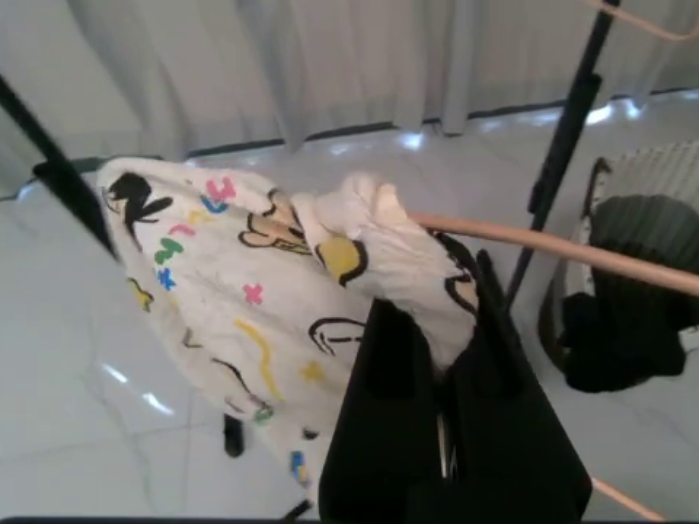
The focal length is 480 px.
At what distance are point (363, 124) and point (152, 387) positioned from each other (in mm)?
1034

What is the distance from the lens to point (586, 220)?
830 millimetres

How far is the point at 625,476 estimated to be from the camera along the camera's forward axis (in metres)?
0.997

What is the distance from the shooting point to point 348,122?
1611mm

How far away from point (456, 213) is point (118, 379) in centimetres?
103.2

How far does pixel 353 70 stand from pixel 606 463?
4.177ft

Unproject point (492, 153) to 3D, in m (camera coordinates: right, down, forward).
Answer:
(0.480, -0.362, 1.546)

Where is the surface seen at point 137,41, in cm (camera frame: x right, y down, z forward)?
(-56.6, -59.4, 130.9)

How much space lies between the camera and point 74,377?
124.7 centimetres

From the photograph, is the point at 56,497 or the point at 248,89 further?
the point at 248,89

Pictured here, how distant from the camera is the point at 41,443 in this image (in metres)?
1.162

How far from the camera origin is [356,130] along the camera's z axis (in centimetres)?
162.6

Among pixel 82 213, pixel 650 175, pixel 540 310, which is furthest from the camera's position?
pixel 540 310

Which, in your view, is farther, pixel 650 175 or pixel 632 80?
pixel 632 80

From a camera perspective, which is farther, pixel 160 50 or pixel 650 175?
pixel 160 50

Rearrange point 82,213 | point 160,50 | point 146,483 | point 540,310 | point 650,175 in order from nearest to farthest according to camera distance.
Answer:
point 82,213 < point 650,175 < point 146,483 < point 540,310 < point 160,50

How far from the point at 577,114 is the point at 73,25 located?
123.8cm

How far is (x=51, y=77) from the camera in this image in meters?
1.367

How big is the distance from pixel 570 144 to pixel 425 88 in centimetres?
88.2

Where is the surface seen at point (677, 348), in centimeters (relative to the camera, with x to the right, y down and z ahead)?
(49.5, 13.1, 67.2)

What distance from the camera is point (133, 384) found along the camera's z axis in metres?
1.221

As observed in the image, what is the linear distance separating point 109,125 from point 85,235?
0.348m

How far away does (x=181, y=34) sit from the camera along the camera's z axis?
1.304 meters
